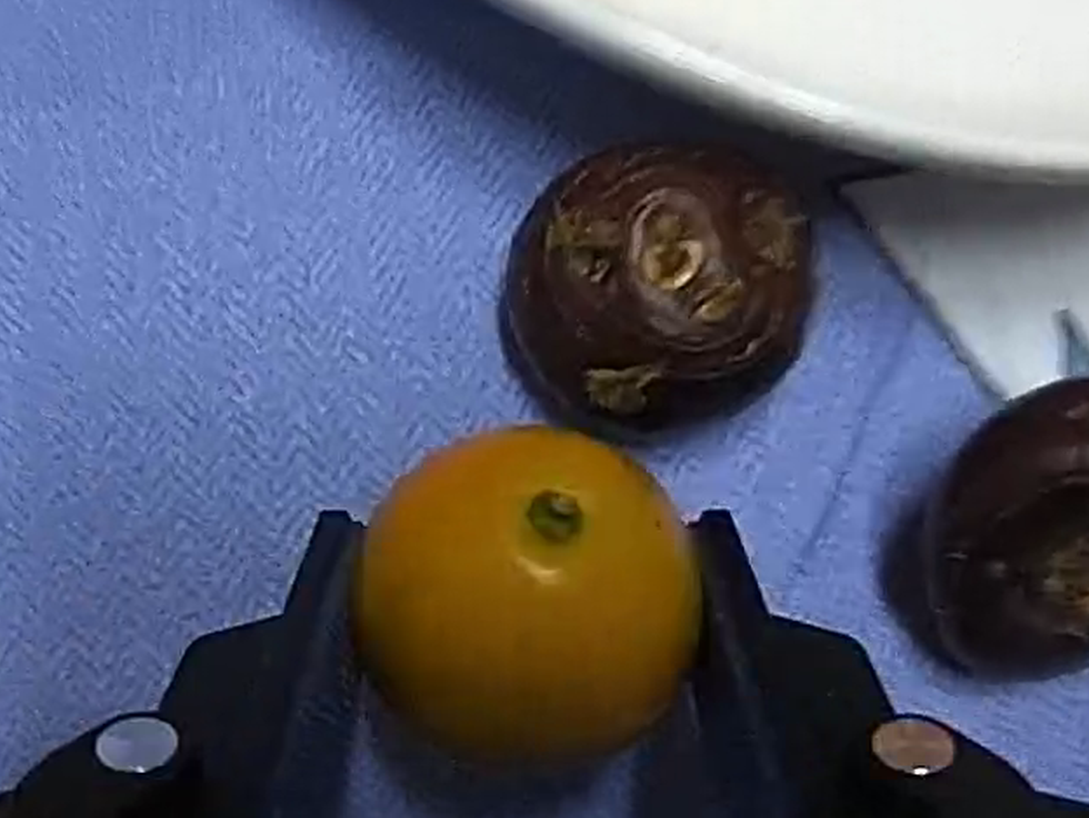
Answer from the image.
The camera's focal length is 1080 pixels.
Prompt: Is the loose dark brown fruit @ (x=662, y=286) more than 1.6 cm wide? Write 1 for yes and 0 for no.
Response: 1

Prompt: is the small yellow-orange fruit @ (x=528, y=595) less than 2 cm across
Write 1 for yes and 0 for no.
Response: 0

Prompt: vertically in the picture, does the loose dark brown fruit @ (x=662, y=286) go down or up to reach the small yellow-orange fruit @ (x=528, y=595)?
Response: down

